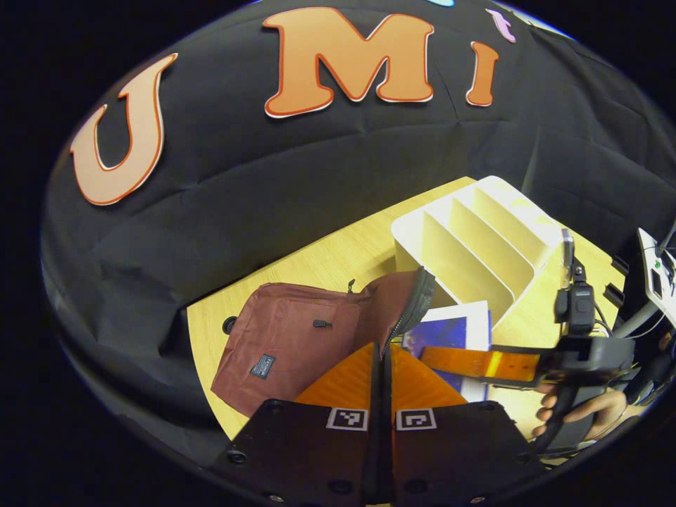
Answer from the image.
closer to viewer point x=512, y=179 vs the maroon schoolbag seen at x=292, y=338:
The maroon schoolbag seen at x=292, y=338.
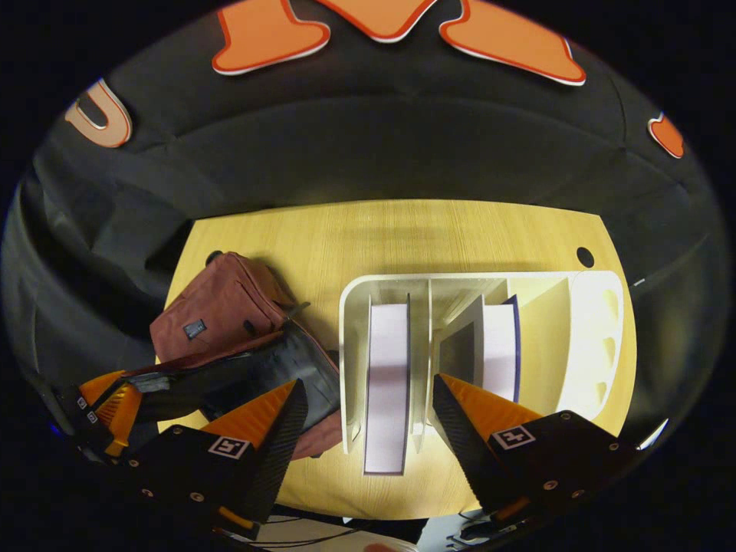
closer to viewer point x=310, y=136 vs point x=372, y=322:
Point x=372, y=322.
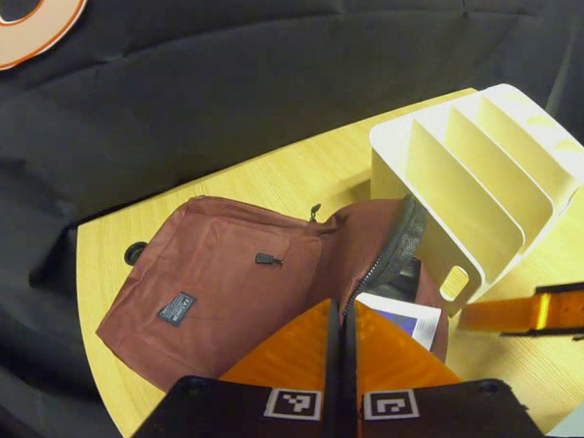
closer to viewer point x=82, y=153 vs point x=335, y=129:
Point x=82, y=153.
